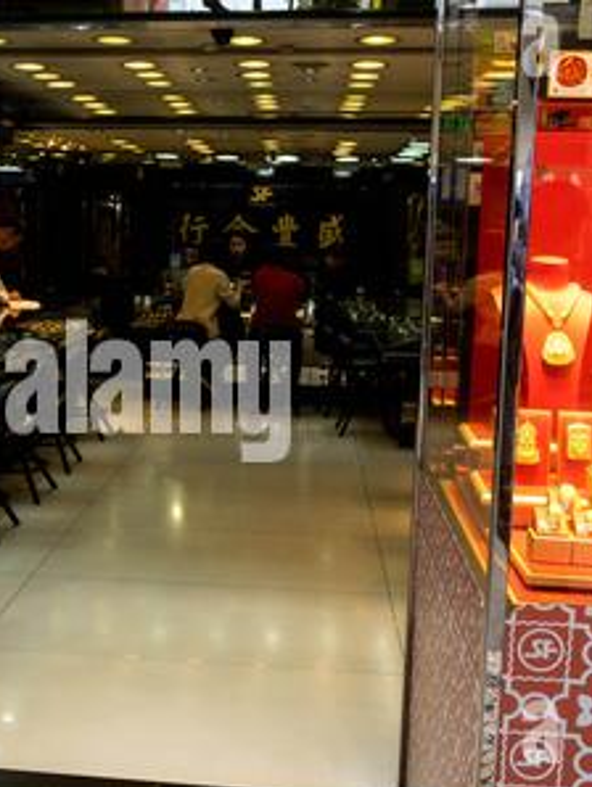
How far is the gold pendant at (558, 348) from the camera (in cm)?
235.0
